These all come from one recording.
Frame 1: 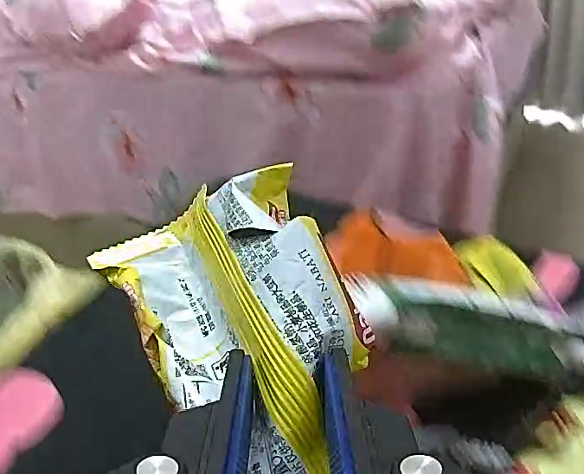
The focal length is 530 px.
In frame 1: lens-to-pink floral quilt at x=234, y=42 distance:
0.635 m
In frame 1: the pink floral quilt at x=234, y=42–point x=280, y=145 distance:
0.144 m
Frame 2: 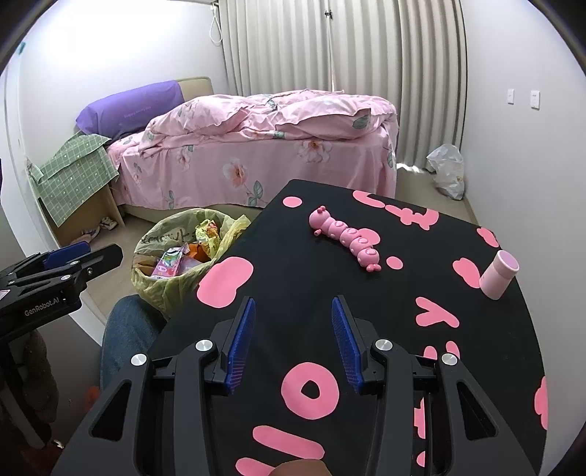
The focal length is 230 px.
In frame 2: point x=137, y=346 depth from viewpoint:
0.264 m
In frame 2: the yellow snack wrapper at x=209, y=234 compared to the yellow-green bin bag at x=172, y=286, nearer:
The yellow-green bin bag
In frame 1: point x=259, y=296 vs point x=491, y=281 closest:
Point x=259, y=296
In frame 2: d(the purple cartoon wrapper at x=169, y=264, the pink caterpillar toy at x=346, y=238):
0.328 m
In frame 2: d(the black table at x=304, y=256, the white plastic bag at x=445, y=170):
1.768 m
